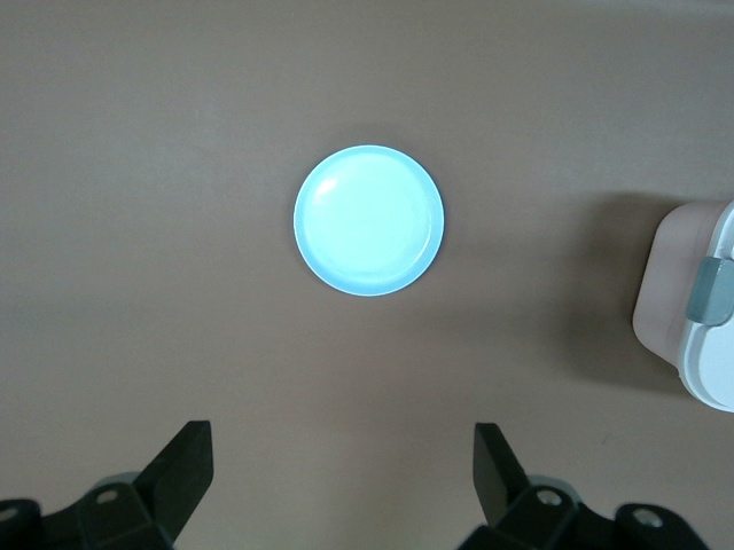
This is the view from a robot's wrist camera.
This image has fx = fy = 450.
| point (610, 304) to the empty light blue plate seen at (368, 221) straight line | 13.4 inches |
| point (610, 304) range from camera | 23.1 inches |
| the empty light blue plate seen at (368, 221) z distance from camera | 22.3 inches |
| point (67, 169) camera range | 22.0 inches |
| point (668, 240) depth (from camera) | 20.6 inches |
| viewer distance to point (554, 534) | 3.6 inches |
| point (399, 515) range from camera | 25.4 inches |
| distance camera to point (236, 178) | 22.1 inches |
